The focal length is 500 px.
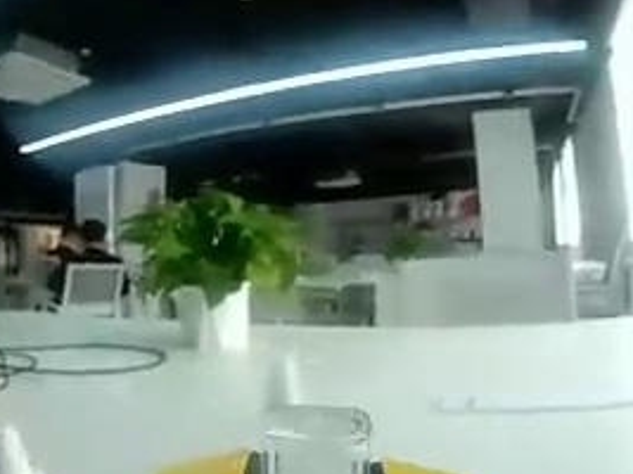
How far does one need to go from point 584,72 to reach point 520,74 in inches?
24.63

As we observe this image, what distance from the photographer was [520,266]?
1.17m

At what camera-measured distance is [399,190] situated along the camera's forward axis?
16.472 feet

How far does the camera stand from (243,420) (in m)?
0.53

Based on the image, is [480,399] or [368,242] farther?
[368,242]

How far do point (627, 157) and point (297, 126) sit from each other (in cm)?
296.1

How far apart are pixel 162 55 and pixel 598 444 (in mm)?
3736

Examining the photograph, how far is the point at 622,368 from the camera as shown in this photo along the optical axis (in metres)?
0.59

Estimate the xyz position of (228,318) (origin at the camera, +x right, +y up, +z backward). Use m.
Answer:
(-0.168, -0.157, -0.948)

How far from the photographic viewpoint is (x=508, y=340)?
90.2 centimetres

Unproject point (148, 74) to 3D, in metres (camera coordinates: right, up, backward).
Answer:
(-1.346, 1.280, -3.710)

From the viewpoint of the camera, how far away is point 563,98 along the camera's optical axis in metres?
4.40

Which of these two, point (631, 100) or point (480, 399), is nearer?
point (480, 399)

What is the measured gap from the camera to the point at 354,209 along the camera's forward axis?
505.1cm

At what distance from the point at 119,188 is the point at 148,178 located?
0.33m

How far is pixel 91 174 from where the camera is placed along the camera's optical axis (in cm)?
514.9

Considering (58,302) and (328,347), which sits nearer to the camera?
(328,347)

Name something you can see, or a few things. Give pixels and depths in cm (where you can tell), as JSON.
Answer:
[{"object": "clear cover", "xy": [316, 456]}, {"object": "potted plant", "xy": [207, 259], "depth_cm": 88.6}]
